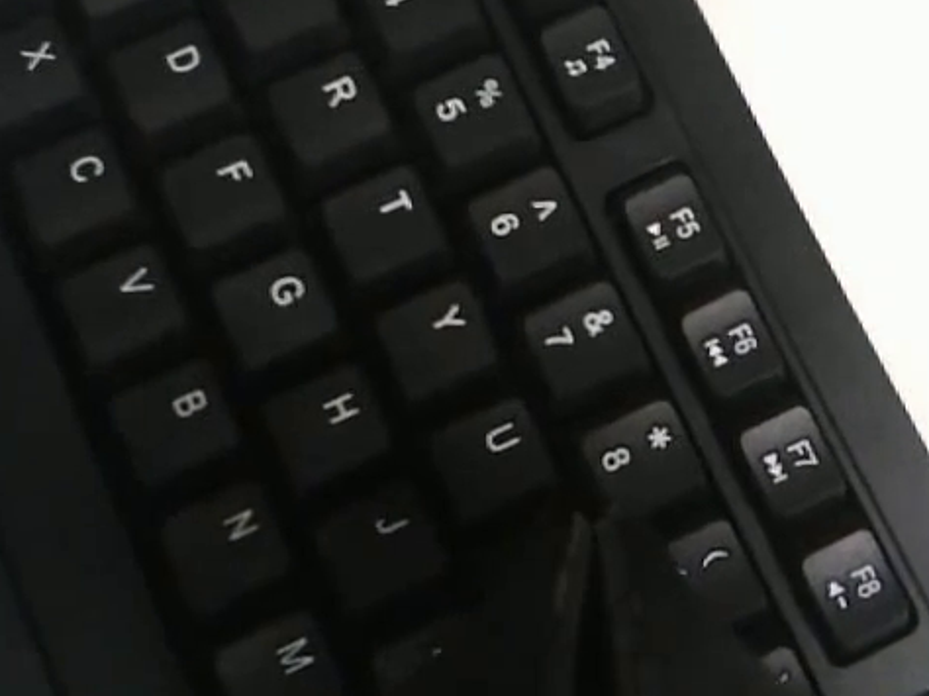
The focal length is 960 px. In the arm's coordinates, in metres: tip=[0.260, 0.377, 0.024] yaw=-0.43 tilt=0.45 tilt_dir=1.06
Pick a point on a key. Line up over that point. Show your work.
Key: pixel (175, 422)
Going straight down, the gripper lands at: (585, 616)
Offset right in the image ~ -0.058 m
Offset up in the image ~ 0.025 m
Image right, in the arm's axes = (cos(yaw), sin(yaw)) = (cos(-0.43), sin(-0.43)) = (0.909, -0.417)
Image up, in the arm's axes = (-sin(yaw), cos(yaw)) = (0.417, 0.909)
Move = offset right * image right + offset up * image up = -0.058 * (0.909, -0.417) + 0.025 * (0.417, 0.909) = (-0.042, 0.047) m
Target = tip + move = (0.260, 0.377) + (-0.042, 0.047) = (0.218, 0.424) m
Length of the move = sqrt((-0.042)**2 + 0.047**2) = 0.063 m
Lined up already (within 0.02 m)? 0.063 >= 0.02, so no
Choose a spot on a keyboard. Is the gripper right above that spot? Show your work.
Keyboard: pixel (383, 255)
Going straight down, the gripper lands at: (585, 616)
Offset right in the image ~ -0.030 m
Offset up in the image ~ 0.050 m
Image right, in the arm's axes = (cos(yaw), sin(yaw)) = (cos(-0.43), sin(-0.43)) = (0.909, -0.417)
Image up, in the arm's axes = (-sin(yaw), cos(yaw)) = (0.417, 0.909)
Move = offset right * image right + offset up * image up = -0.030 * (0.909, -0.417) + 0.050 * (0.417, 0.909) = (-0.006, 0.058) m
Target = tip + move = (0.260, 0.377) + (-0.006, 0.058) = (0.254, 0.435) m
Length of the move = sqrt((-0.006)**2 + 0.058**2) = 0.058 m
Lined up (within 0.02 m)? 0.058 >= 0.02, so no
